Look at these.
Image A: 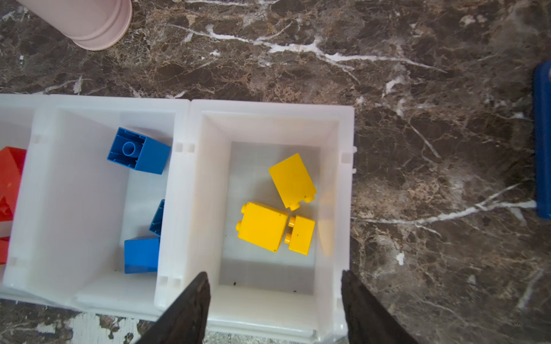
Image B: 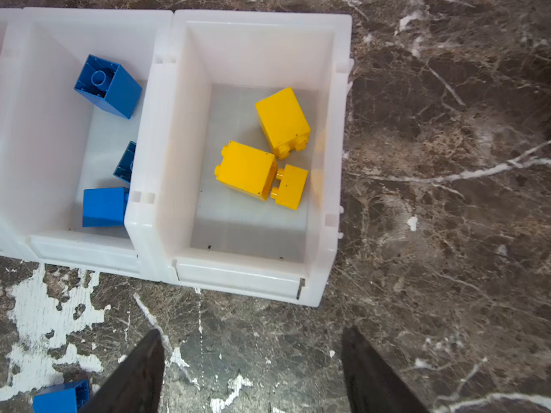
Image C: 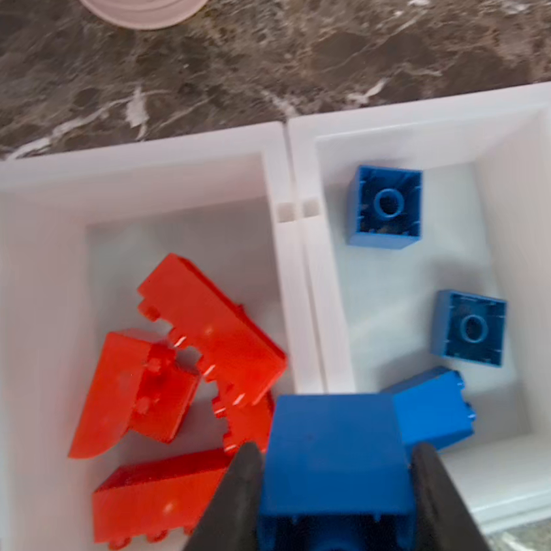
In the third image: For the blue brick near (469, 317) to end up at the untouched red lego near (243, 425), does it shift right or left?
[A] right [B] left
[B]
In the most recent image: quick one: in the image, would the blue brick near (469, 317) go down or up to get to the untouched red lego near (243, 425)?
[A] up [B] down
[B]
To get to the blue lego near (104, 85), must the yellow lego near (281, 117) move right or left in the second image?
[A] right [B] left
[B]
